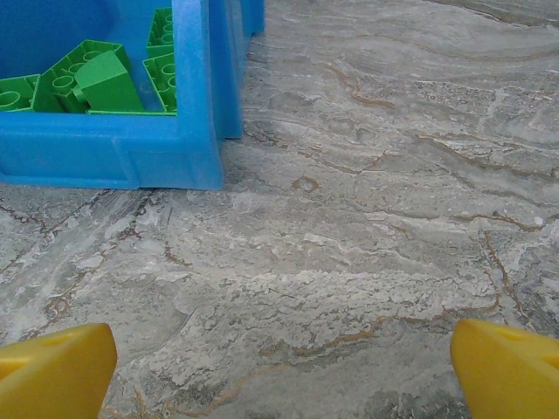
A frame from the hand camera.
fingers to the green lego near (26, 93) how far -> Something like 0.190 m.
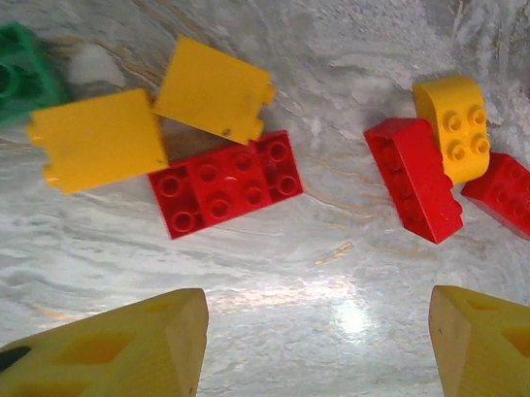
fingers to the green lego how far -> Something like 0.136 m.
